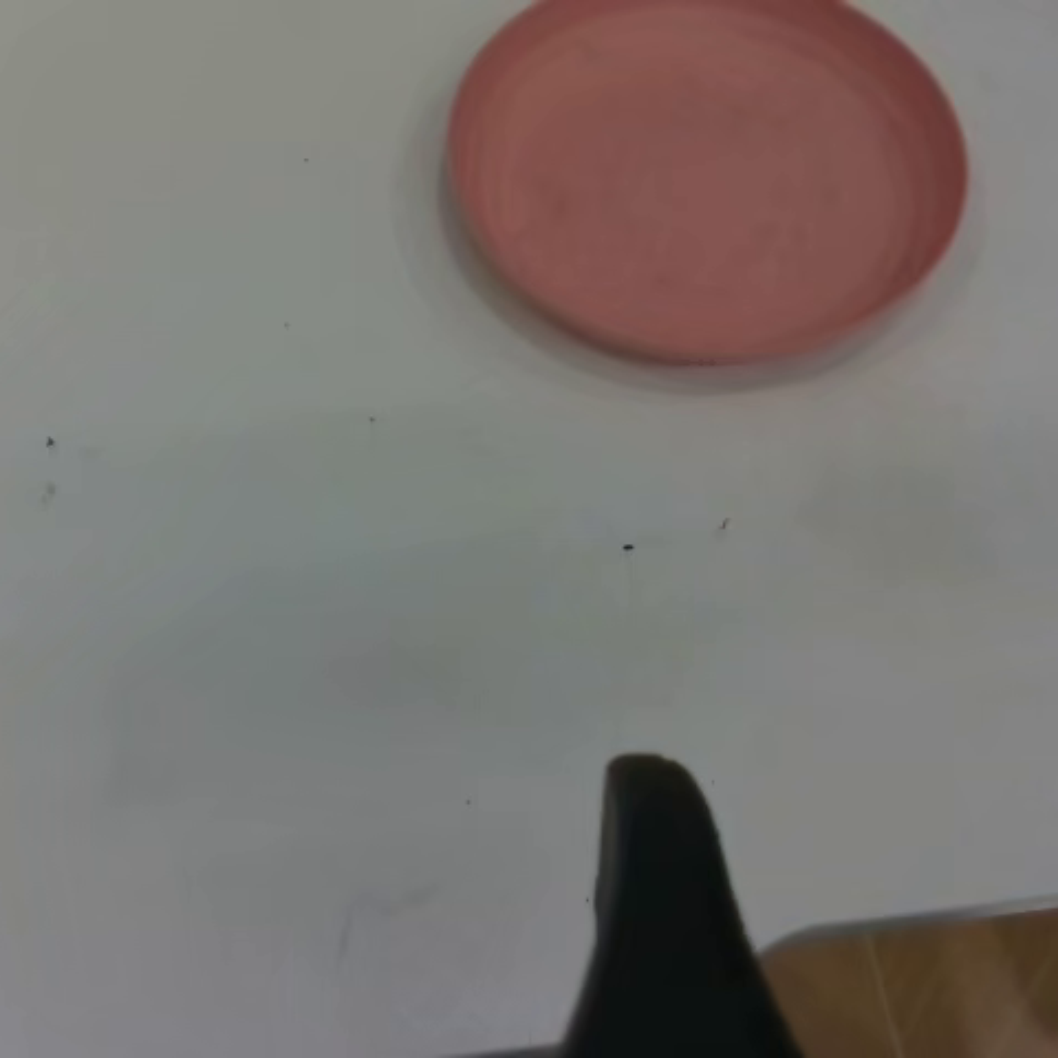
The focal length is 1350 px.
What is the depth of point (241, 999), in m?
0.398
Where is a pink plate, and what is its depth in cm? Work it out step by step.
Pixel: (710, 181)
Opposite edges: (452, 181), (966, 181)
Size in pixels = 966 - 452 = 514 px
Physical size ≈ 19.5 cm
Depth = focal length · physical size / size in pixels = 1350 · 19.5 / 514 = 51.2 cm
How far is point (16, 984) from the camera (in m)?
0.401
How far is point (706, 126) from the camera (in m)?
0.546
